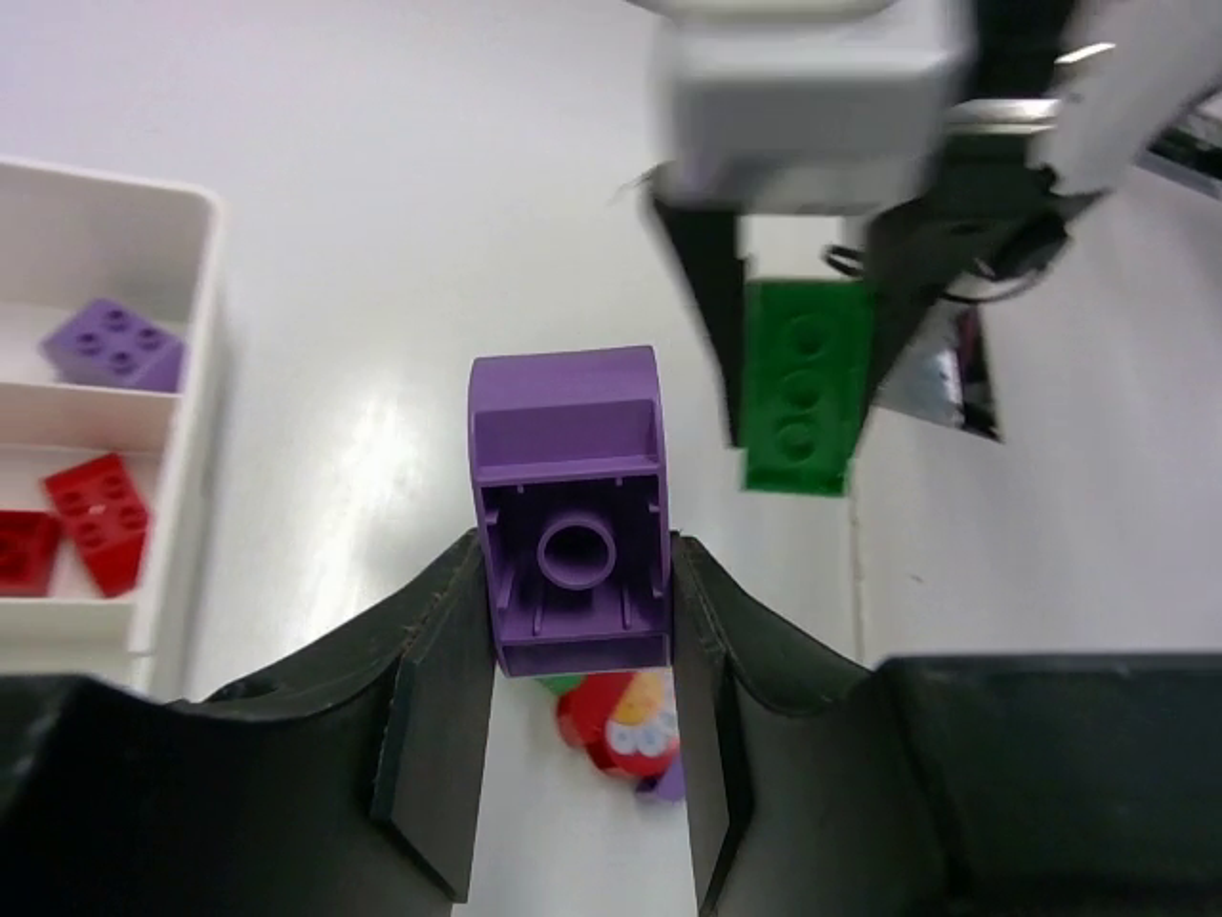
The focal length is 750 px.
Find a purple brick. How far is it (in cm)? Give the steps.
Location: (566, 449)
Endpoints: (559, 354), (582, 670)
Apparent size = √((582 - 559)² + (670 - 354)²) = 317 px
Physical size ≈ 6.1 cm
Depth = focal length × physical size / apparent size = 750 × 6.1 / 317 = 14.4 cm
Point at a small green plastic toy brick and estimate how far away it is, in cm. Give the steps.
Location: (808, 325)
Endpoints: (802, 492), (810, 279)
Apparent size = √((810 - 802)² + (492 - 279)²) = 213 px
Physical size ≈ 6.4 cm
Depth = focal length × physical size / apparent size = 750 × 6.4 / 213 = 22.5 cm
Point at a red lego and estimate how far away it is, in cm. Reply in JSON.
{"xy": [96, 497], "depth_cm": 32.4}
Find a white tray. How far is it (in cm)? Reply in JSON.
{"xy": [83, 234], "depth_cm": 33.2}
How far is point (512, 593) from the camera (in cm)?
14.1
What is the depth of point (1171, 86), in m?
0.36
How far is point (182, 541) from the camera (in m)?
0.29
